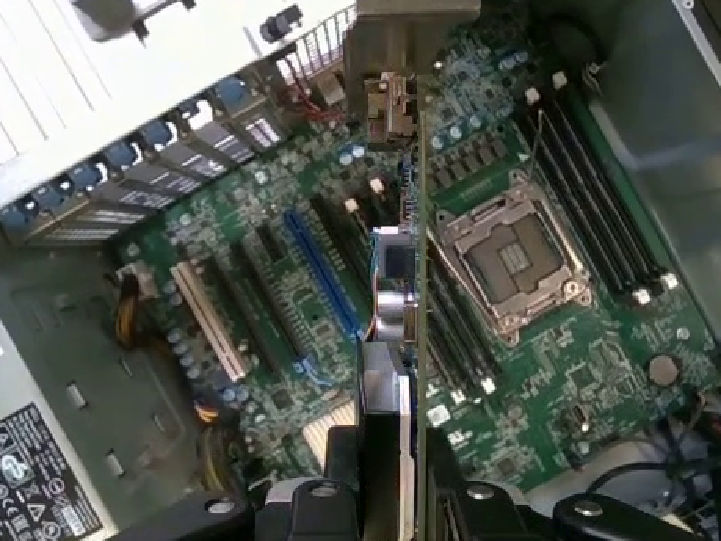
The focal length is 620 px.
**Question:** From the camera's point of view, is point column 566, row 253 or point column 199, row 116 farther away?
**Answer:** point column 566, row 253

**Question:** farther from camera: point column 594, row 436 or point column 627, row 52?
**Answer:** point column 594, row 436

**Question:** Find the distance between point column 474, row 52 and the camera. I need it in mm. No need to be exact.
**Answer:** 407

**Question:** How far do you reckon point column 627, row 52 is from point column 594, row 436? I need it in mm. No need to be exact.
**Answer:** 245

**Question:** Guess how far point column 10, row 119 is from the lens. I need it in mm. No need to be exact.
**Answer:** 429

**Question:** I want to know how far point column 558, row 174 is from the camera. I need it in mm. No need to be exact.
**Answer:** 410

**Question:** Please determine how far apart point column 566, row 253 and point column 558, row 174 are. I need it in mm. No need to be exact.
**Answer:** 52

